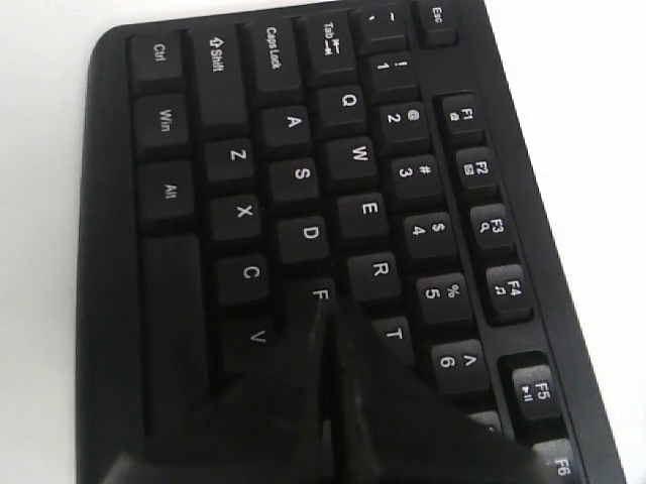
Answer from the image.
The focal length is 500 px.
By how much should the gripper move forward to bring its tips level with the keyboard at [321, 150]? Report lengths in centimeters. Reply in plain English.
Only counting the approach direction, the keyboard at [321, 150] is forward of the fingertip plane by 5.6 cm.
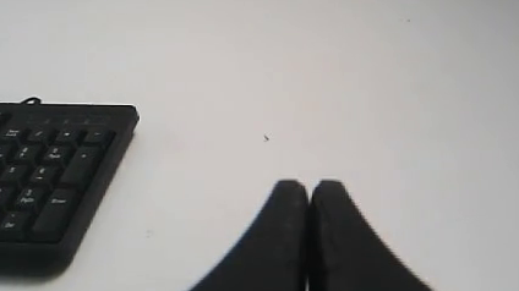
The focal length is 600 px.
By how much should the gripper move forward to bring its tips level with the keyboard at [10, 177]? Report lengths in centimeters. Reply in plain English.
Only counting the approach direction, the keyboard at [10, 177] is forward of the fingertip plane by 22.9 cm.
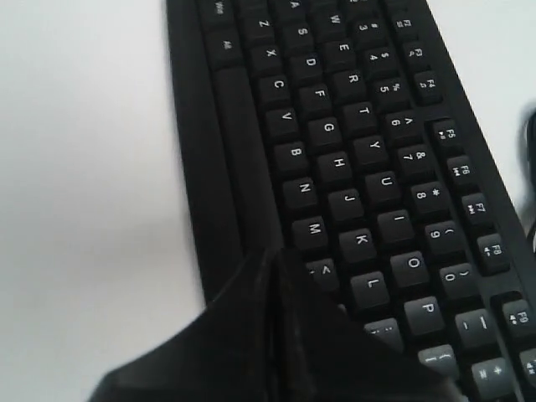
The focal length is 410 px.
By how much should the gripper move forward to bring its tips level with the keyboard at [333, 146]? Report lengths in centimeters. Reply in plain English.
Only counting the approach direction, the keyboard at [333, 146] is forward of the fingertip plane by 9.2 cm.
